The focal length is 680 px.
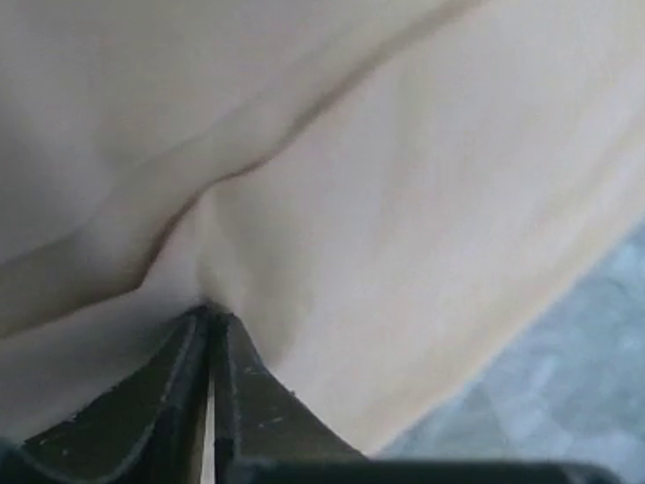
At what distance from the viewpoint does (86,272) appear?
12.3 centimetres

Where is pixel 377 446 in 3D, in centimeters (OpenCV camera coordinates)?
(1.7, 6.7, 22.6)

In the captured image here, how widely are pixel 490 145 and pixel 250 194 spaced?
75 mm

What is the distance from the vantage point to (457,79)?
16.3 cm

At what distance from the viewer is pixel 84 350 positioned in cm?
13.1

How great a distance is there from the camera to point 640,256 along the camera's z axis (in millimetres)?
293

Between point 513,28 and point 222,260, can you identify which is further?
point 513,28

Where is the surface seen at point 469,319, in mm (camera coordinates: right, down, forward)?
(46, 25, 223)

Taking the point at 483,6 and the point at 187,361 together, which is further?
the point at 483,6

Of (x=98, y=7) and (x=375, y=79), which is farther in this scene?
(x=375, y=79)

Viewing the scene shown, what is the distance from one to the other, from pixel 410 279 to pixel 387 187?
36 mm

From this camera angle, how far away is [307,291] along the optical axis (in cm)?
16.6

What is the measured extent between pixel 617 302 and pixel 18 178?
26.2 cm

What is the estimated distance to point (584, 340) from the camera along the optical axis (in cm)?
29.8

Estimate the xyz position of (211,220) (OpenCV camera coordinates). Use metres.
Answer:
(-0.022, -0.004, 0.136)

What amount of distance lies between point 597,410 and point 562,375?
67 mm

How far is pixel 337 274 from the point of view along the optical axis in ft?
0.557

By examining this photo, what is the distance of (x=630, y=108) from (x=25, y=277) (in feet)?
0.604

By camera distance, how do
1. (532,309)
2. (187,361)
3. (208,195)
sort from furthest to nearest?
1. (532,309)
2. (208,195)
3. (187,361)

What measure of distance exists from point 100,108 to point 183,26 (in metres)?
0.020

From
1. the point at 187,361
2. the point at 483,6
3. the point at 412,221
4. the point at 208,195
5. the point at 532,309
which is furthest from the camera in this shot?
the point at 532,309

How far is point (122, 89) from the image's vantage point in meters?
0.111

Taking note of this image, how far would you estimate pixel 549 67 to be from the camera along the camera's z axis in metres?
0.183
